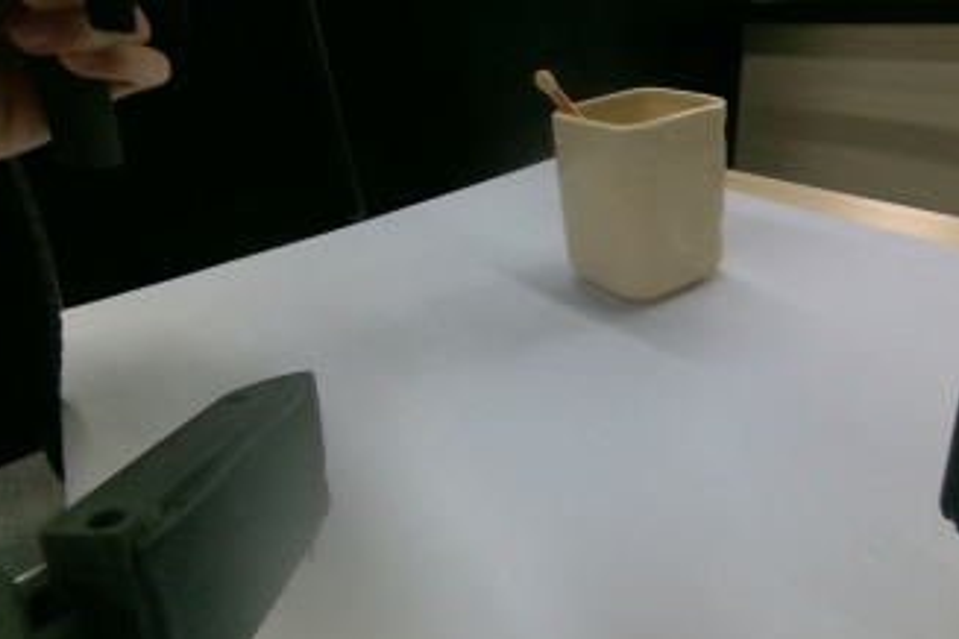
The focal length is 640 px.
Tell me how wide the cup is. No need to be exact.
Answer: Around 10 cm
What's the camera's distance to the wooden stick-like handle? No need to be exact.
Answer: Around 38 cm
